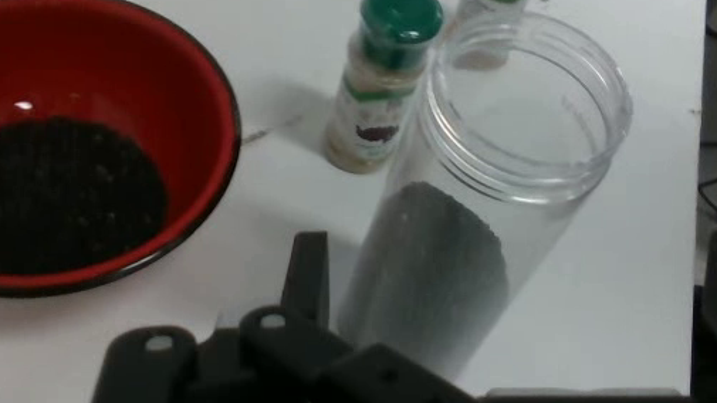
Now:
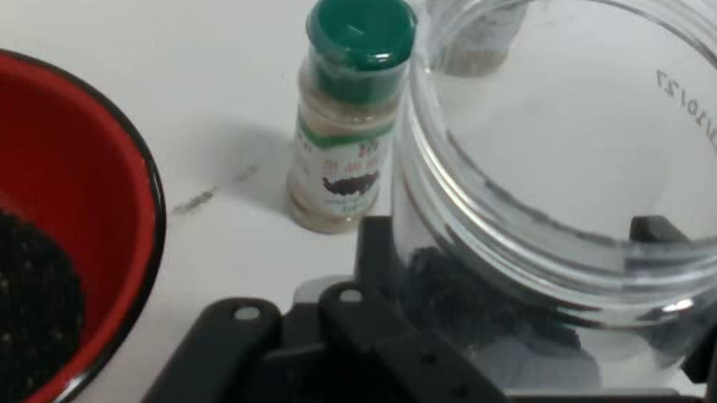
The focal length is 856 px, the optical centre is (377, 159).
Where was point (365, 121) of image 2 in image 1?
[395, 82]
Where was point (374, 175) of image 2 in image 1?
[395, 128]
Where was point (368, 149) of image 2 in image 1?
[394, 106]
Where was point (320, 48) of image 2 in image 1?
[368, 23]
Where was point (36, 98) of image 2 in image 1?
[148, 41]
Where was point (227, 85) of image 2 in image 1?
[283, 52]
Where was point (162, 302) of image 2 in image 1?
[228, 207]
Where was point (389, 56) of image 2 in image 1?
[419, 34]
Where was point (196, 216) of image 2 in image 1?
[253, 148]
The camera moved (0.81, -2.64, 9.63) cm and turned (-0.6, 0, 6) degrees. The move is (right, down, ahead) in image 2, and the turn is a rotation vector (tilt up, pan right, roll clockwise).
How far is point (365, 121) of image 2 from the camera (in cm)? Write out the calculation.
Match in image 1: (395, 82)
Lens distortion: small
With the camera's turn undone = (395, 82) rotated by (0.6, 0, -6) degrees = (386, 72)
Disparity in y = 72 − 121 = -49 px
Pixels from centre = 72 − 159 = -87 px
Depth = (focal length × move down − pixels from centre × move ahead) ÷ disparity = (856 × (-2.64) − (-87) × 9.63) ÷ (-49) = (-2259.84 − (-837.81)) ÷ (-49) = -1422.03 ÷ (-49) = 29.0 cm
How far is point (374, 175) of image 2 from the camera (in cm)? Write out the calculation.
Match in image 1: (395, 128)
Lens distortion: small
With the camera's turn undone = (395, 128) rotated by (0.6, 0, -6) degrees = (391, 117)
Disparity in y = 117 − 175 = -58 px
Pixels from centre = 117 − 159 = -42 px
Depth = (focal length × move down − pixels from centre × move ahead) ÷ disparity = (856 × (-2.64) − (-42) × 9.63) ÷ (-58) = (-2259.84 − (-404.46)) ÷ (-58) = -1855.38 ÷ (-58) = 32.0 cm
